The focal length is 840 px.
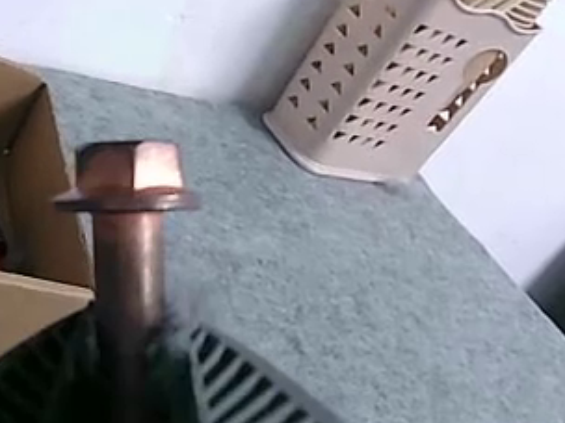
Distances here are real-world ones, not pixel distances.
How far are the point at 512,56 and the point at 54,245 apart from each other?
43.3cm

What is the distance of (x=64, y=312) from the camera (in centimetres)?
29.4

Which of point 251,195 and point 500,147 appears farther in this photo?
point 500,147

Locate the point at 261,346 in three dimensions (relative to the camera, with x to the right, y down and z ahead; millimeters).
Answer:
(-11, 68, 424)

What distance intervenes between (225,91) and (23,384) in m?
0.54

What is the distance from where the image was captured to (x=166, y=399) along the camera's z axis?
0.11 meters

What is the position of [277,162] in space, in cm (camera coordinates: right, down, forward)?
(-0.3, -3.6, 61.3)

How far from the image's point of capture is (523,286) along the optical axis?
1.21m

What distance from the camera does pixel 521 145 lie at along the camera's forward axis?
36.64 inches

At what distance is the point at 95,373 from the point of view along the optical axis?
0.377 ft

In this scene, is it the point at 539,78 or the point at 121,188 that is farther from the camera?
the point at 539,78

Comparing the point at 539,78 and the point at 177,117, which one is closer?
the point at 177,117

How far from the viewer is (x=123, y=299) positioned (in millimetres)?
113

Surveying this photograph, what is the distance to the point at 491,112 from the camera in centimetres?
84.8

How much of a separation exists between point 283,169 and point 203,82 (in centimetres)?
8.8

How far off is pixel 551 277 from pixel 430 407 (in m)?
0.83

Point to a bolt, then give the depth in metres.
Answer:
(125, 221), 0.106 metres

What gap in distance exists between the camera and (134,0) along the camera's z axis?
0.53 metres
